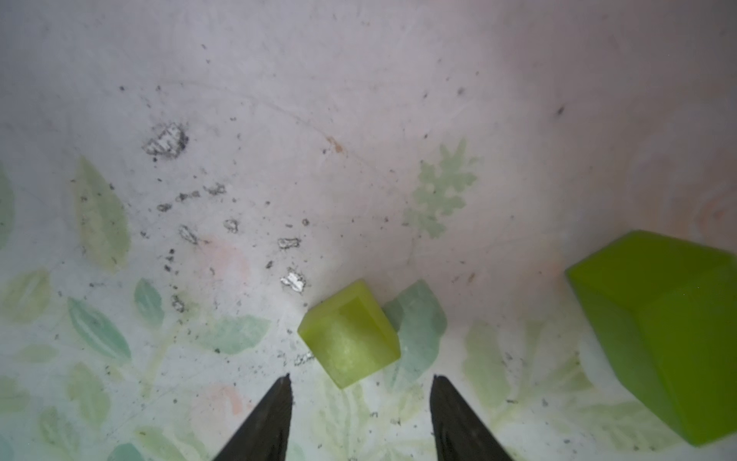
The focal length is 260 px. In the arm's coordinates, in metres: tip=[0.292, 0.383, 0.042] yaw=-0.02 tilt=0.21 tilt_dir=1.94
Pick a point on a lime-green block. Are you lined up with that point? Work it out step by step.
Lime-green block: pixel (348, 333)
Where the gripper would land: (360, 372)
Error right in the picture ≈ -0.004 m
Error up in the picture ≈ 0.016 m
Picture right, in the arm's axes = (cos(yaw), sin(yaw)) = (cos(-0.02), sin(-0.02)) = (1.000, -0.020)
Picture up, in the arm's axes = (-sin(yaw), cos(yaw)) = (0.020, 1.000)
Move = error right · picture right + error up · picture up = -0.004 · (1.000, -0.020) + 0.016 · (0.020, 1.000) = (-0.004, 0.016) m
Target = tip + move = (0.292, 0.383) + (-0.004, 0.016) = (0.288, 0.399) m
Length of the move = √((-0.004)² + 0.016²) = 0.016 m
Lined up (within 0.02 m)? 0.016 < 0.02, so yes
